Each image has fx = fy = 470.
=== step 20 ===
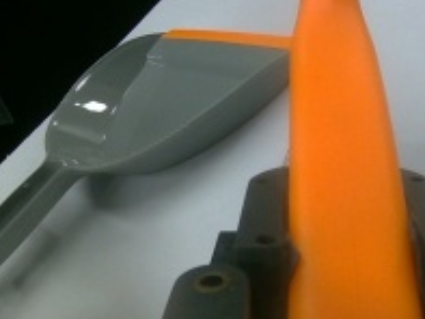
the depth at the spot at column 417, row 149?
~18.9 cm

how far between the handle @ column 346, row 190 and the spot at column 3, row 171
~41.4 cm

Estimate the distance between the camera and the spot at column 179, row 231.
~24.9 cm

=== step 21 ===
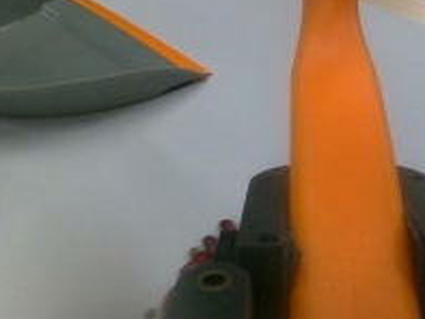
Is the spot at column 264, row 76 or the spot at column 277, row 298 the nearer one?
The spot at column 277, row 298

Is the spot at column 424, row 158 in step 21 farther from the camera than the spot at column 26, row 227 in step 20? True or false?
False

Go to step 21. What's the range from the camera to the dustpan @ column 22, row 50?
~36.0 cm

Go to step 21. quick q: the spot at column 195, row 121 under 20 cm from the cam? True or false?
False

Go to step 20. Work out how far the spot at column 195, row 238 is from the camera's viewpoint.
~23.9 cm

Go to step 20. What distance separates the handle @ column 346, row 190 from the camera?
~7.6 cm

